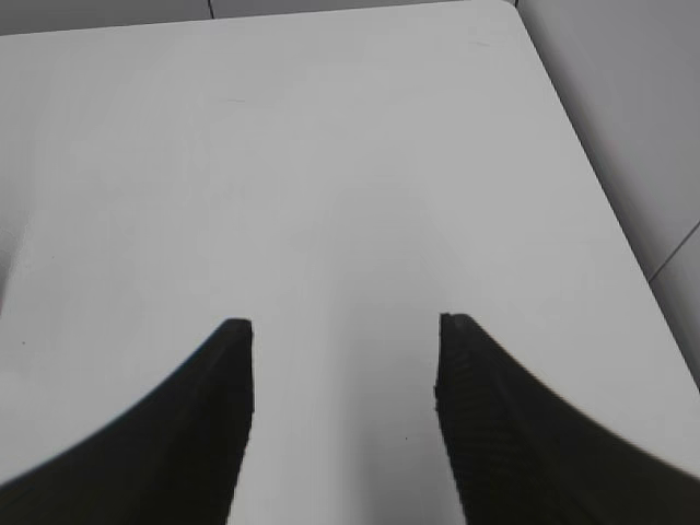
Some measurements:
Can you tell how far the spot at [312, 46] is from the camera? approximately 56.4 centimeters
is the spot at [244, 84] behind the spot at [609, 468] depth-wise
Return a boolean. true
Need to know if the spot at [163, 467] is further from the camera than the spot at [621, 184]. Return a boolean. false
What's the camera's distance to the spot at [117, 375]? approximately 38.1 centimeters
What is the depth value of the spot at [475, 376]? approximately 9.2 centimeters
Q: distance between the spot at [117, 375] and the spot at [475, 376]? approximately 35.1 centimeters
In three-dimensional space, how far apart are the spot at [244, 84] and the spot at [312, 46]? approximately 8.6 centimeters
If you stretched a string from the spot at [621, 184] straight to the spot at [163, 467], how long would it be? approximately 46.9 centimeters
